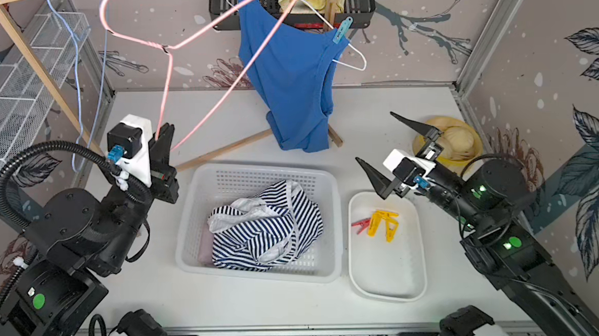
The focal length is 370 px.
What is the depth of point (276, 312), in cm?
80.1
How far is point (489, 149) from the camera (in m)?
1.14
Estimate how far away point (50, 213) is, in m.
0.38
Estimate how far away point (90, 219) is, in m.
0.37
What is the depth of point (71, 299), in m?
0.40
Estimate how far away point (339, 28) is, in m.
0.71
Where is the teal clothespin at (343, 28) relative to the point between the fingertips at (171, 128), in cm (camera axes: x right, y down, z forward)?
28.7, -18.8, 15.1
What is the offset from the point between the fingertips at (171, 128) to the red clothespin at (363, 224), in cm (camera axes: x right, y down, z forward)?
38.1, 24.7, 36.5
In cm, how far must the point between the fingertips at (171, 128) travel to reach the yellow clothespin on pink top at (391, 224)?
64.2
